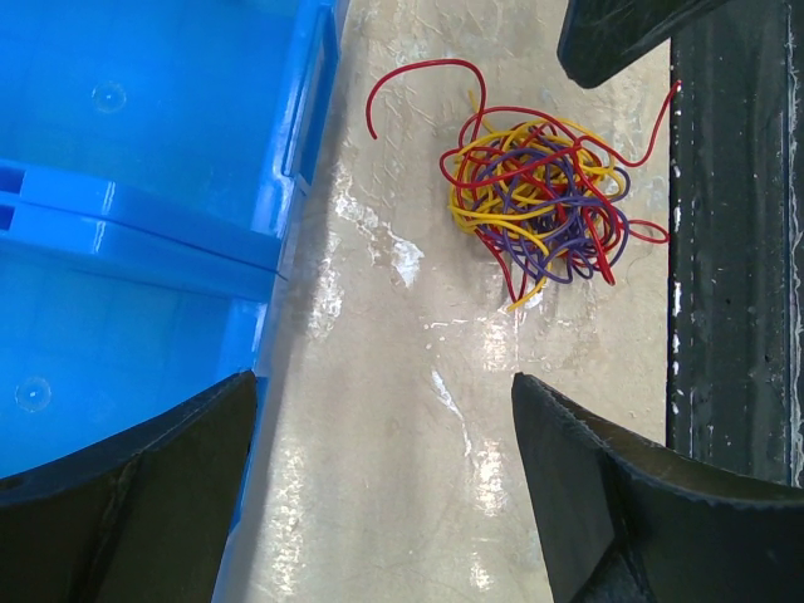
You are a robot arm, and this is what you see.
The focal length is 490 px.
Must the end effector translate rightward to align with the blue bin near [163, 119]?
No.
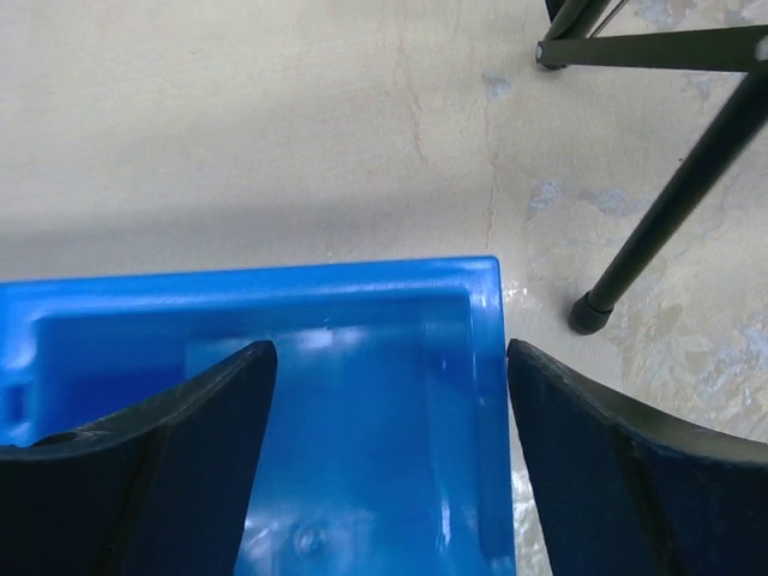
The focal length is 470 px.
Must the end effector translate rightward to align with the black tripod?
Yes.
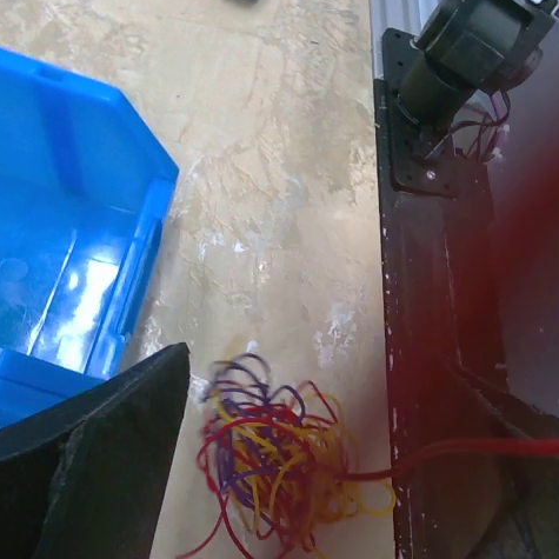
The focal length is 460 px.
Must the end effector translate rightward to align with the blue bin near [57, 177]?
No.
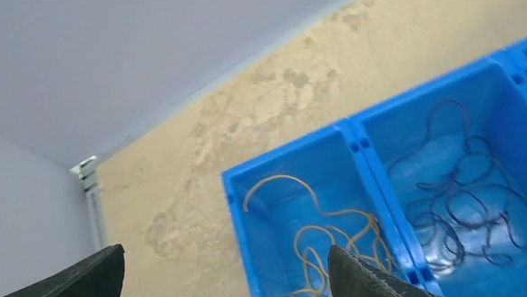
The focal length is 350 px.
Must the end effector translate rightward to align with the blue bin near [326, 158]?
Yes.
